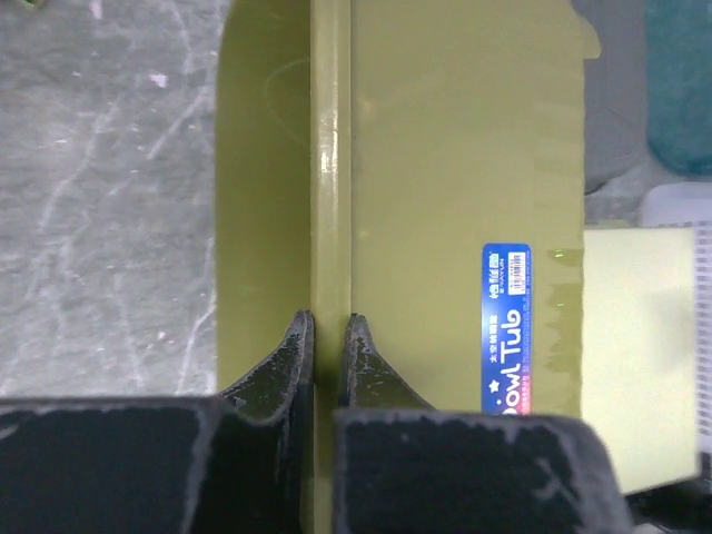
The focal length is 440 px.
Is the spot at 95,267 in excess of 20 cm from the lens?
[A] Yes
[B] No
A
What's the camera depth reading for the spot at 616,391?
[A] 26.7 cm
[B] 68.0 cm
[C] 42.6 cm
C
Work out whether the spot at 634,337 or the spot at 422,352 is the more distant one.
[A] the spot at 422,352
[B] the spot at 634,337
B
Where along the depth axis is the spot at 108,277, counting from the camera?
[A] 62.0 cm
[B] 105.4 cm
[C] 36.5 cm
[D] 21.5 cm
C
